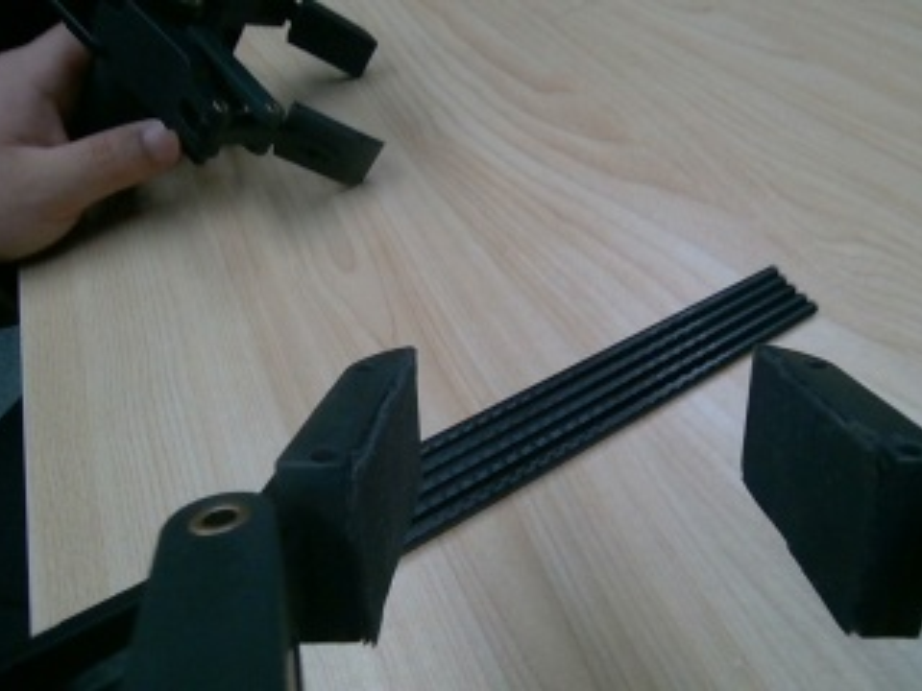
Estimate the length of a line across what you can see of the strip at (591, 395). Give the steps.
Real span ≈ 2.4 cm
Edge pixels: (575, 367), (613, 432)
Span in pixels = √((613 − 575)² + (432 − 367)²) = 75 px
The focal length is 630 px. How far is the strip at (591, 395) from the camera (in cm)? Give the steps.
Depth = focal length × real span / span in pixels = 630 × 2.4 / 75 = 20.2 cm
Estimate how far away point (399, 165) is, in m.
0.281
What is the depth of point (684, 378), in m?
0.192
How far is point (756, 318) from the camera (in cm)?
20.1
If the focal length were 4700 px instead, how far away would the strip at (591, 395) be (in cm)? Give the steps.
Depth = focal length × real span / span in pixels = 4700 × 2.4 / 75 = 150.4 cm
